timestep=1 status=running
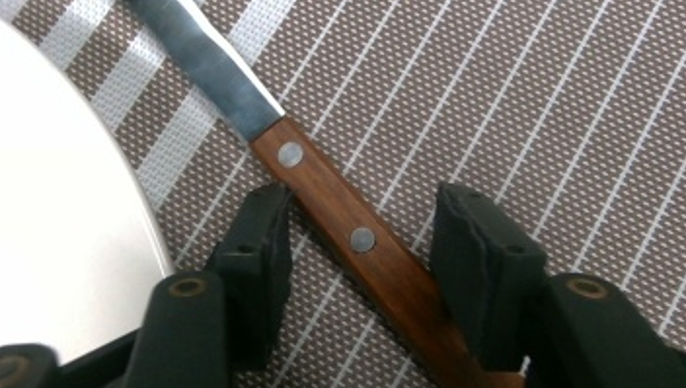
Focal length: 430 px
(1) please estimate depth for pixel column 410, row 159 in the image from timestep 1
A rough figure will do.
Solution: Its depth is about 114 mm.
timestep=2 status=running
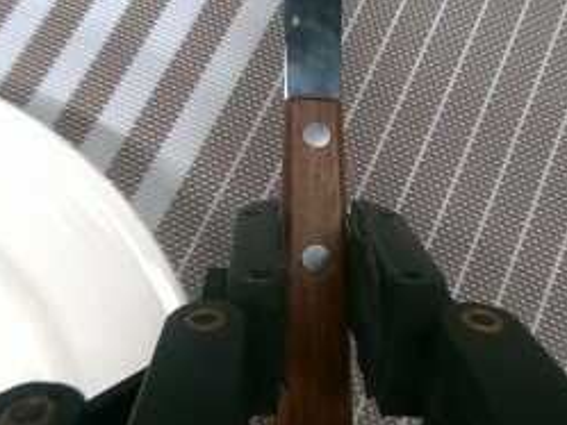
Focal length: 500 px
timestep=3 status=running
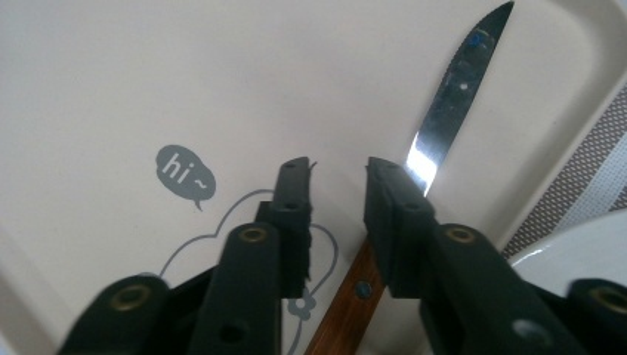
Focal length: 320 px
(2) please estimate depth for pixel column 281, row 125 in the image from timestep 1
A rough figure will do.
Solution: I'd say 111 mm.
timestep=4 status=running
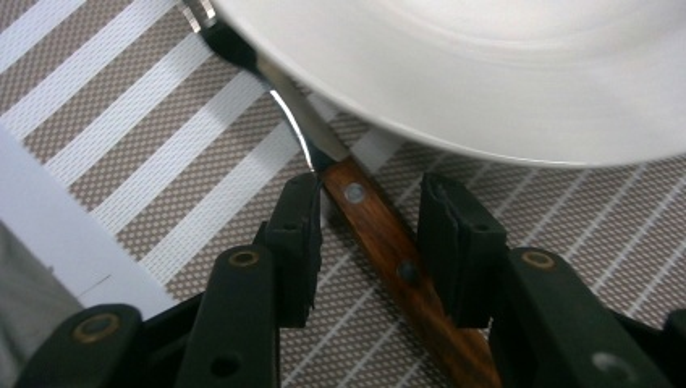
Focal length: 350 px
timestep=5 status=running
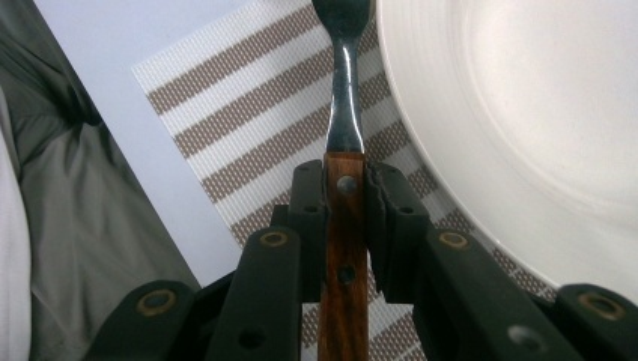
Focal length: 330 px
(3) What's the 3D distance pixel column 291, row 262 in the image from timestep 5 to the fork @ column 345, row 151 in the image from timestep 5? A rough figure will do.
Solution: It's about 45 mm.
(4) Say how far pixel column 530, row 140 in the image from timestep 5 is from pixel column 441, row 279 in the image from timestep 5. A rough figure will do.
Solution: Somewhere around 108 mm.
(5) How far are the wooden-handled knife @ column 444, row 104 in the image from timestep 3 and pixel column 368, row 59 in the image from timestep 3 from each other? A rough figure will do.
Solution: roughly 39 mm
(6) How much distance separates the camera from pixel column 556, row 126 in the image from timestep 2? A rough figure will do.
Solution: It's about 160 mm away.
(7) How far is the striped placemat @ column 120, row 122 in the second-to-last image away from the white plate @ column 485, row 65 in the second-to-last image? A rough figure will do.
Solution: That's roughly 116 mm.
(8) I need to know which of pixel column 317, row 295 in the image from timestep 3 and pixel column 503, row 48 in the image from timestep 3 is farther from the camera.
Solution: That's pixel column 503, row 48 in the image from timestep 3.
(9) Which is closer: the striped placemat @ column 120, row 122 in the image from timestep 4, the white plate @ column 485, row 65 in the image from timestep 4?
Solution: Should be the white plate.
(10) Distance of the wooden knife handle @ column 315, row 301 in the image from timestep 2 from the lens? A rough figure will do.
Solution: Estimated at 94 mm.
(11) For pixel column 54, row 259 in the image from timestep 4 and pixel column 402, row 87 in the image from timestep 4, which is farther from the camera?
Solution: Farther: pixel column 54, row 259 in the image from timestep 4
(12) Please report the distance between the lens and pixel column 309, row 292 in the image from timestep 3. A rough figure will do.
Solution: Maybe 122 mm.
